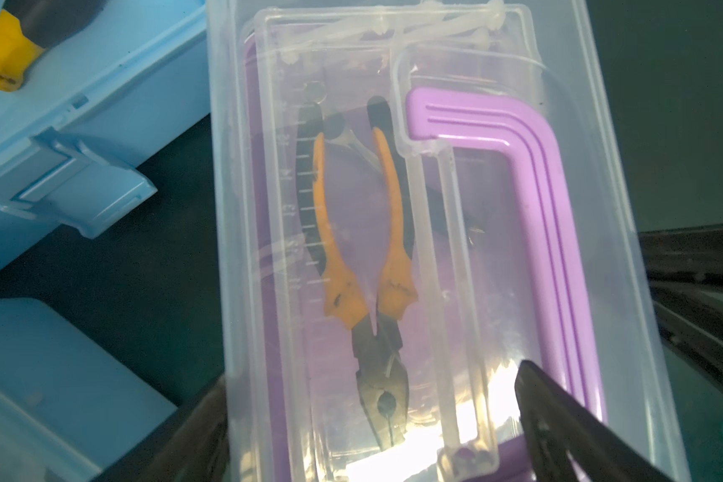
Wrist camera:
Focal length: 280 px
Query: Estimate how far the yellow-handled screwdriver sits to the left or right of the gripper tips. Report lengths in inches. Format: JSON Positive means left.
Result: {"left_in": 8.6}
Query: How far is the fingertip position from the purple handle? Report lengths in inches. Format: JSON
Result: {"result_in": 4.0}
Query: Depth estimate for the yellow-handled screwdriver, please. Report lengths in inches. Format: JSON
Result: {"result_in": 7.4}
